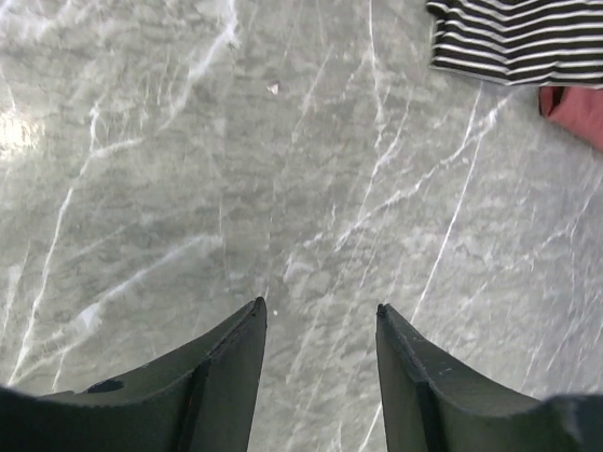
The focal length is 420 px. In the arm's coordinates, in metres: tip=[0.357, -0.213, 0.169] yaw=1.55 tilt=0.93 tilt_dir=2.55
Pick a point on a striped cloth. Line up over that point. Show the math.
Striped cloth: at (507, 42)
Spot straight below the gripper: (192, 260)
Offset right in the image ≈ 0.266 m
Offset up in the image ≈ 0.178 m
Image right, in the arm's axes = (cos(yaw), sin(yaw)) = (cos(1.55), sin(1.55)) = (0.021, 1.000)
Image up, in the arm's axes = (-sin(yaw), cos(yaw)) = (-1.000, 0.021)
Move = offset right × image right + offset up × image up = 0.266 × (0.021, 1.000) + 0.178 × (-1.000, 0.021) = (-0.172, 0.270) m
New position = tip + move = (0.357, -0.213) + (-0.172, 0.270) = (0.185, 0.057) m
Distance to move = √((-0.172)² + 0.270²) = 0.320 m
Lined up already (within 0.02 m)? 0.320 ≥ 0.02, so no
